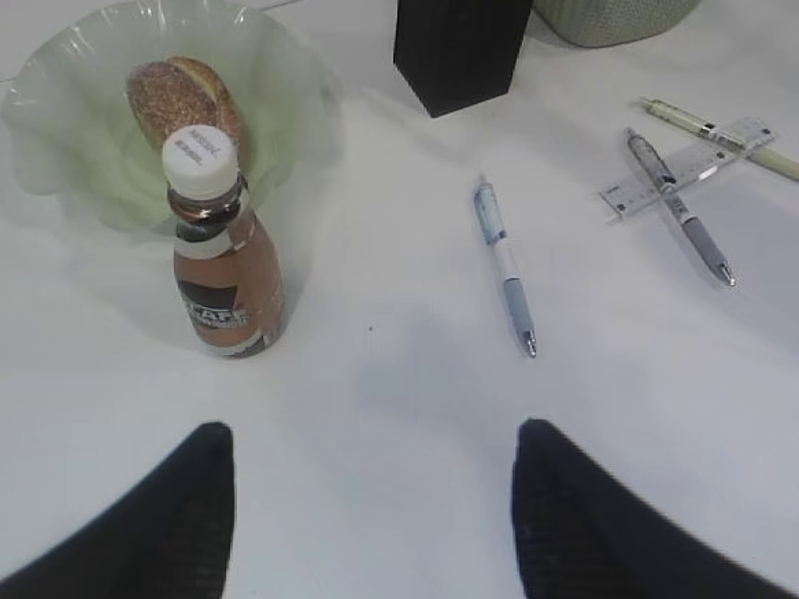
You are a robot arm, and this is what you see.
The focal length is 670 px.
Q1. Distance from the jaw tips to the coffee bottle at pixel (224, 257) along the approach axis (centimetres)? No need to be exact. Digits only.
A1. 22

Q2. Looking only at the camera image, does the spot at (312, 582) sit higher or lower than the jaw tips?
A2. lower

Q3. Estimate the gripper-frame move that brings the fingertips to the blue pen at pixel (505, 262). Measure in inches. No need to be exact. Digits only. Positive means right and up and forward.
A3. (4, -3, 13)

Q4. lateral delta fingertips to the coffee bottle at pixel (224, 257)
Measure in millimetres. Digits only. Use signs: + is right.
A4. -73

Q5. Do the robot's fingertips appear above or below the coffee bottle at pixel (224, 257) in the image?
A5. below

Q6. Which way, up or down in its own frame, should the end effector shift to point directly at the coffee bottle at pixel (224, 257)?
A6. down

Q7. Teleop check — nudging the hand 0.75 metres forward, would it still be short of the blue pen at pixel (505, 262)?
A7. no

